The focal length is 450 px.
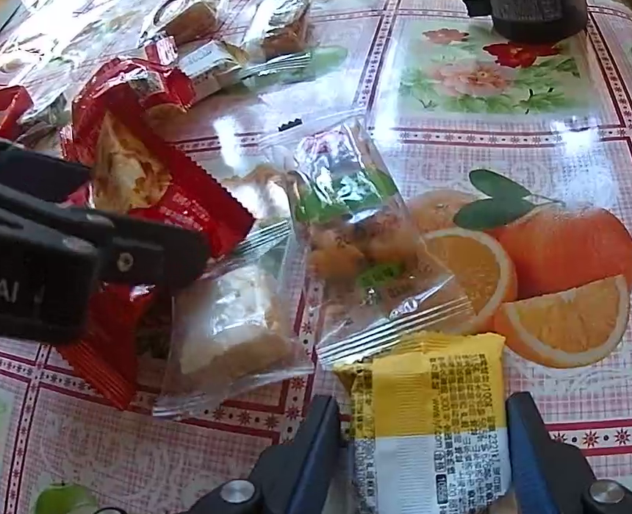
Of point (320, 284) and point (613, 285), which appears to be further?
point (320, 284)

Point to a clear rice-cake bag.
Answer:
[233,325]

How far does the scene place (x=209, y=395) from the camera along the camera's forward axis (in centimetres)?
14.0

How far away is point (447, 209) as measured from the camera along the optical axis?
0.516 feet

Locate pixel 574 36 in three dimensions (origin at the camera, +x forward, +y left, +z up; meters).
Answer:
(0.196, -0.132, 0.125)

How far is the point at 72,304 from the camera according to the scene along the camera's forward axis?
0.278 feet

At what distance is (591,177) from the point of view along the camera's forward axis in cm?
14.5

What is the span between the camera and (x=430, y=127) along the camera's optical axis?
18.4cm

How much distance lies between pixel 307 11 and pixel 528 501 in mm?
271

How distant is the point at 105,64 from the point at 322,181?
0.489 ft

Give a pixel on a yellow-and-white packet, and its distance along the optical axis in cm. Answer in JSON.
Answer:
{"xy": [424, 443], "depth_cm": 10.1}

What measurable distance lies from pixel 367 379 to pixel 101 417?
0.337 ft

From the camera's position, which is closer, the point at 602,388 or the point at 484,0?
the point at 602,388

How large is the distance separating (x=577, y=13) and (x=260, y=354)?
0.227 metres

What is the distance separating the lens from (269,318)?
14.3 centimetres

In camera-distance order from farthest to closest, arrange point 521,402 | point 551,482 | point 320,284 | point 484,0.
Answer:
point 484,0 → point 320,284 → point 521,402 → point 551,482

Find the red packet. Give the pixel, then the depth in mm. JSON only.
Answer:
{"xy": [159, 185], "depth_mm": 159}

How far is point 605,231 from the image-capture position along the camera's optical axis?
0.430 ft

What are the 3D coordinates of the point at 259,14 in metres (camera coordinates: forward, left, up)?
(0.254, 0.042, 0.151)

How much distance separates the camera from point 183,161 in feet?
0.529
